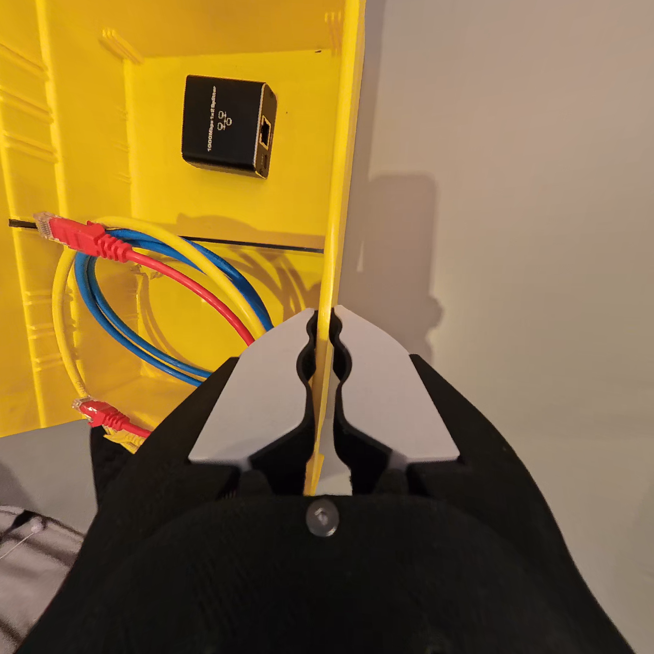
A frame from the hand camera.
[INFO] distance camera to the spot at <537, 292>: 18.3 centimeters
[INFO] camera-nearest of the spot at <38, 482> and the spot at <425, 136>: The spot at <425, 136>
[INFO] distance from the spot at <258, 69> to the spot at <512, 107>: 16.5 centimeters
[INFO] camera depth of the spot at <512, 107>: 16.7 centimeters
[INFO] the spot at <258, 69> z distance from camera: 18.5 centimeters
